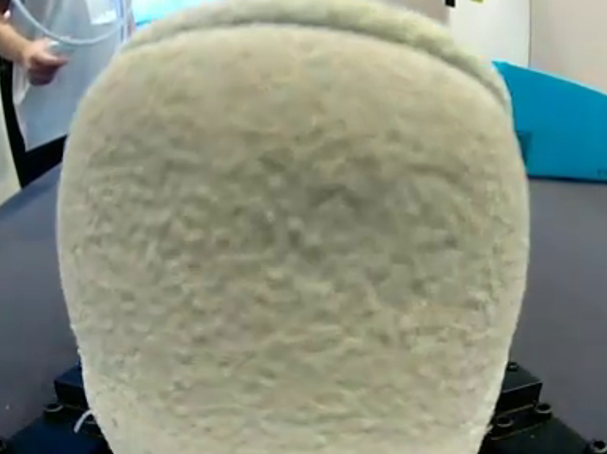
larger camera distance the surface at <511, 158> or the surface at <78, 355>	The surface at <78, 355>
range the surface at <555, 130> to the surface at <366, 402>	0.459m
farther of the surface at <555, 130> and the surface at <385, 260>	The surface at <555, 130>
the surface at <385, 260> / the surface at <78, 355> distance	0.165m
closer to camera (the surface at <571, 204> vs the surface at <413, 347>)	The surface at <413, 347>
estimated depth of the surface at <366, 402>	0.040m
